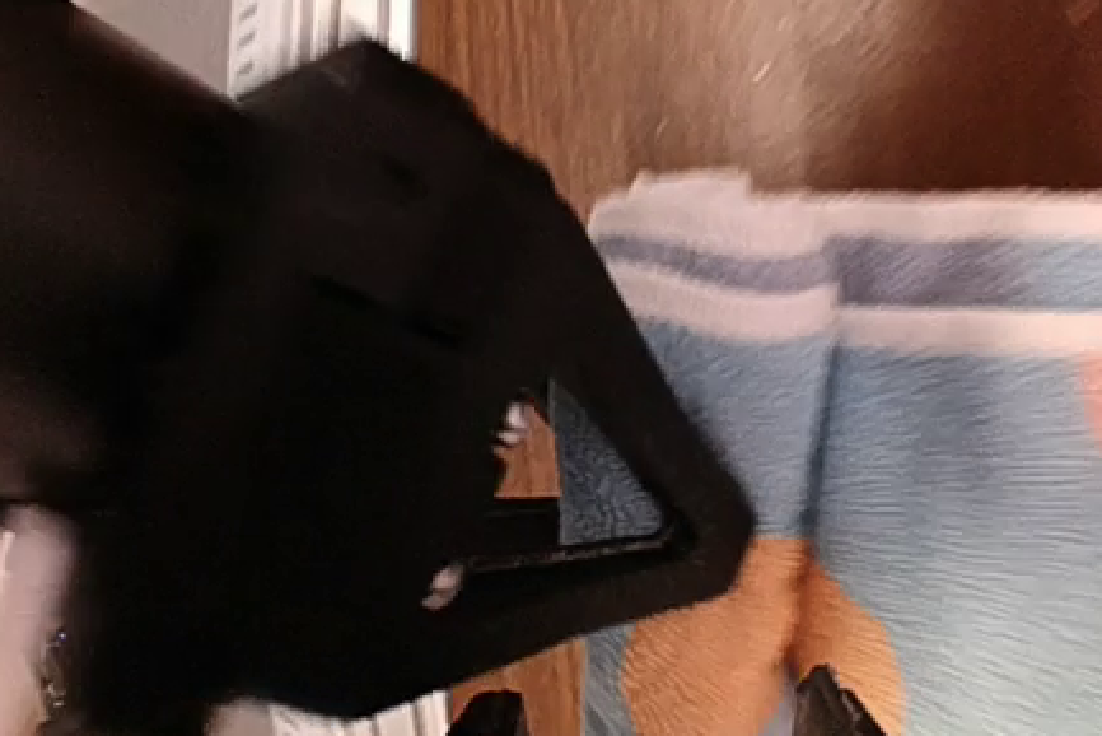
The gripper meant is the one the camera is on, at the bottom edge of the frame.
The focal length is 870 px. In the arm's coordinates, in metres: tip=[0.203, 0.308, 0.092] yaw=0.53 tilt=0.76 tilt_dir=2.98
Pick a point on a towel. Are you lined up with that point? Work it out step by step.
Towel: at (843, 339)
Spot straight below the gripper: (868, 591)
Offset right in the picture: about -0.006 m
Offset up in the picture: about 0.044 m
Picture right, in the arm's axes = (cos(yaw), sin(yaw)) = (cos(0.53), sin(0.53)) = (0.863, 0.506)
Picture up, in the arm's axes = (-sin(yaw), cos(yaw)) = (-0.506, 0.863)
Move = offset right * picture right + offset up * picture up = -0.006 * (0.863, 0.506) + 0.044 * (-0.506, 0.863) = (-0.027, 0.035) m
New position = tip + move = (0.203, 0.308) + (-0.027, 0.035) = (0.176, 0.343) m
Length of the move = sqrt((-0.027)^2 + 0.035^2) = 0.044 m
Lined up (within 0.02 m)? 0.044 >= 0.02, so no
